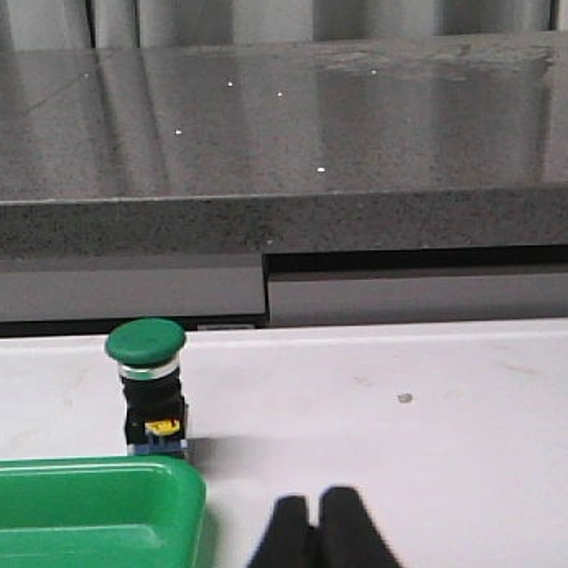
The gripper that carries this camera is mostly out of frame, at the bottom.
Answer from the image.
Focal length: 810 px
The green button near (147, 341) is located 29 centimeters from the end effector's fingertips.
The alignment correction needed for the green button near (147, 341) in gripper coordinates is 8 centimeters left and 7 centimeters down.
